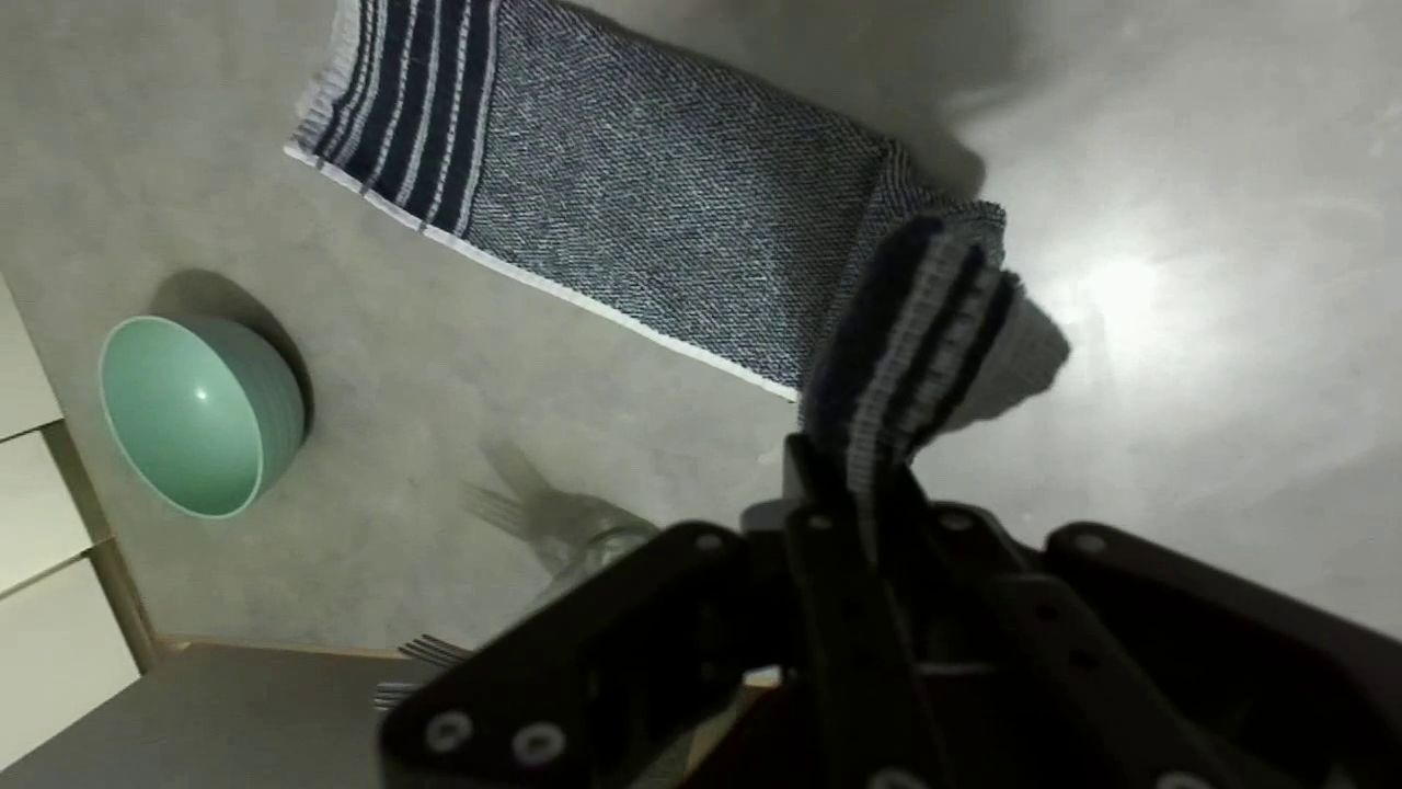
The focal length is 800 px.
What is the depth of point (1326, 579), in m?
0.399
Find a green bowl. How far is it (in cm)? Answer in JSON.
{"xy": [197, 418], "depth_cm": 62.8}
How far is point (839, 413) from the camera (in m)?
0.151
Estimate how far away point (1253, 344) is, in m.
0.373
